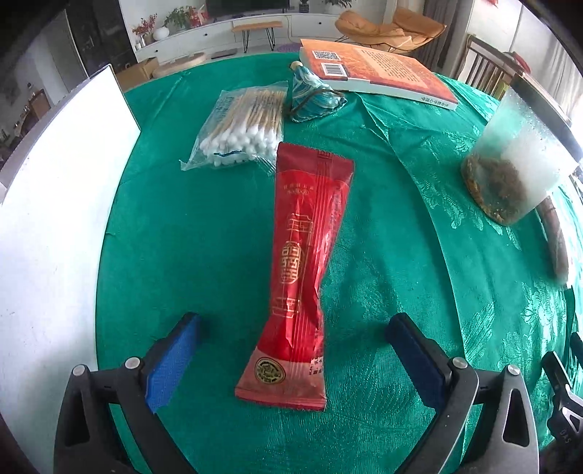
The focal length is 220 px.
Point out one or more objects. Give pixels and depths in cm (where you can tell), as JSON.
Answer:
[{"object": "white board", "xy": [51, 219]}, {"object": "small teal pouch", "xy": [309, 97], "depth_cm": 14.4}, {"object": "orange book", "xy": [375, 69], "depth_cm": 19.6}, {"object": "green tablecloth", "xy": [218, 226], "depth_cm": 13.3}, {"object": "long red foil packet", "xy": [304, 263], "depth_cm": 9.0}]

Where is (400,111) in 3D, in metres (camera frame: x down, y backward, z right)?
(-0.152, -0.191, 0.115)

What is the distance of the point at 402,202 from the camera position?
14.0 cm

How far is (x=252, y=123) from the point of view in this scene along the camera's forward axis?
0.139 metres

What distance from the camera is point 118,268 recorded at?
4.77 inches

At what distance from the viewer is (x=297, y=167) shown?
4.11 inches

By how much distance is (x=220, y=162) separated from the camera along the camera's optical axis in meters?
0.143

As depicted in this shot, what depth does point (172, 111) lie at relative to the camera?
0.196m

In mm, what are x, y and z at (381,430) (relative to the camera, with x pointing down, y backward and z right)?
(96, -86, 46)

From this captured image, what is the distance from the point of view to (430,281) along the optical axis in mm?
118

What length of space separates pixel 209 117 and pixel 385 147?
14.6cm

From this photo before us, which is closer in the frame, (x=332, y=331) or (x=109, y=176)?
(x=332, y=331)

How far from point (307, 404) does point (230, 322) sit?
57mm

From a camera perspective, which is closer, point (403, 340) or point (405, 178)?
point (403, 340)

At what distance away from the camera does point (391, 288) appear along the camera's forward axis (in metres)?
0.117

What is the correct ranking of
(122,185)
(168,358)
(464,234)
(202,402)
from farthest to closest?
(122,185)
(464,234)
(202,402)
(168,358)

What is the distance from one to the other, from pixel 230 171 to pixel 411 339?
0.152m

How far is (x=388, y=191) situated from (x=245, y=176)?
3.98 inches
